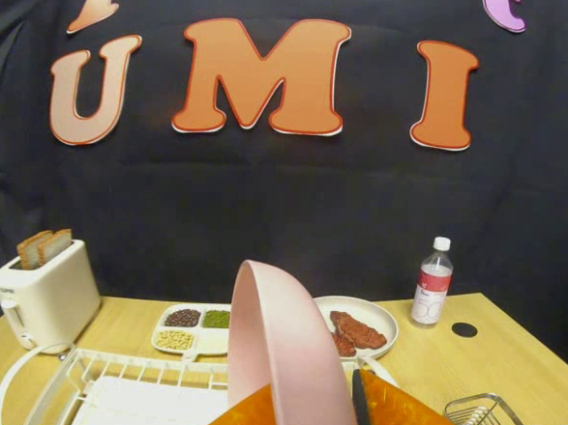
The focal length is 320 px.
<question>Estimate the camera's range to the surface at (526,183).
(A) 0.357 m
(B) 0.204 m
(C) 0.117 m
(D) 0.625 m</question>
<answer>D</answer>
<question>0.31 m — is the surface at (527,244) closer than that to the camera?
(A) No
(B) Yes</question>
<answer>A</answer>
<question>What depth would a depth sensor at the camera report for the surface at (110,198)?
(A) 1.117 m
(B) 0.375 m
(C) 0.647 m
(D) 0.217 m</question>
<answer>C</answer>
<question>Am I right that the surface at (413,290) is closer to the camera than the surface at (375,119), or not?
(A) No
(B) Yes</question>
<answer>A</answer>
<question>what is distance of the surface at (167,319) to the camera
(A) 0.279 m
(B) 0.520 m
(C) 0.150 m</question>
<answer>B</answer>
